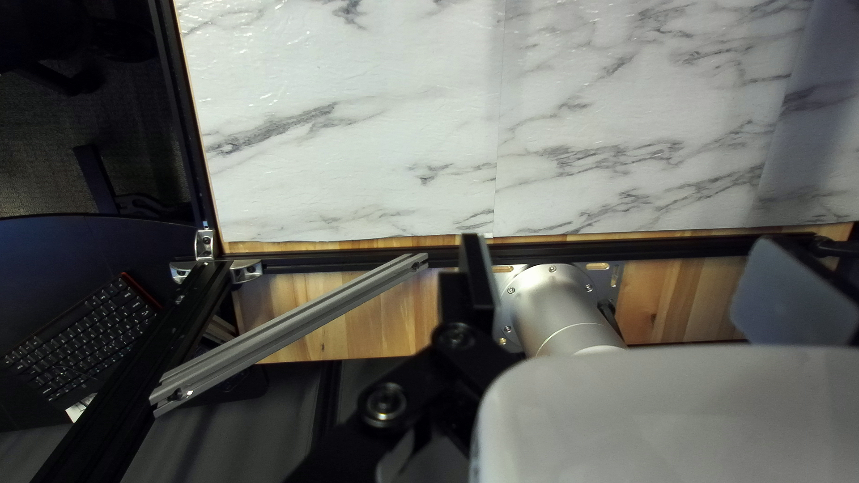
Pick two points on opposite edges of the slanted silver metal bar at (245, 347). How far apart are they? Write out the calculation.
Real span: about 28.6 cm
Edges: (149, 401), (415, 254)
Apparent span = sqrt((415 - 149)^2 + (401 - 254)^2) = 304 px
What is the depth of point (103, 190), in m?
1.316
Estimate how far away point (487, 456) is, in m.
0.065
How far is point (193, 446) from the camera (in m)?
0.900
